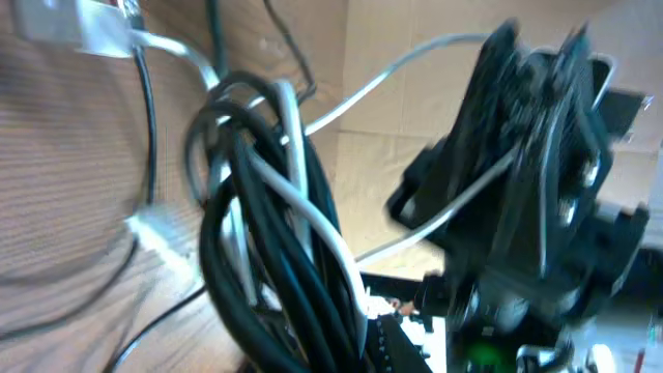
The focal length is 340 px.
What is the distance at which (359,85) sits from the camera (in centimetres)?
73.0

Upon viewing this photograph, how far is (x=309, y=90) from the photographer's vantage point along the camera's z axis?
0.564 meters

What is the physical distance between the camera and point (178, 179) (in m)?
0.292

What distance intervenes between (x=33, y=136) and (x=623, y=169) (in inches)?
34.08

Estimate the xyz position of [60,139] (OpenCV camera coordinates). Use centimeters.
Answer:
(-14.8, -2.6, 18.1)

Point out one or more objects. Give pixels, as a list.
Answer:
- black cables [271, 249]

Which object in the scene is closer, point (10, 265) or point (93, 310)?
point (10, 265)

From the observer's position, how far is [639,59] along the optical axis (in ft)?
2.016

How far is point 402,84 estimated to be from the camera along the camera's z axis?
2.336ft

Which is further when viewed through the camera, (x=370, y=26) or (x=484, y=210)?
(x=370, y=26)

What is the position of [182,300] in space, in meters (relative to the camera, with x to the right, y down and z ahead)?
(-0.141, 0.106, 0.312)

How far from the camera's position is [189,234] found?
31.6 cm

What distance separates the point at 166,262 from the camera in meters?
0.284

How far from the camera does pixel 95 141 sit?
203 mm

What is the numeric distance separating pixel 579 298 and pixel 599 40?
2.308ft

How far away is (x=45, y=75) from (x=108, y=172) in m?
0.066

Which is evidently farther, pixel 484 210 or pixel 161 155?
pixel 161 155

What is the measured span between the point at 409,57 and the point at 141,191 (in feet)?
1.992
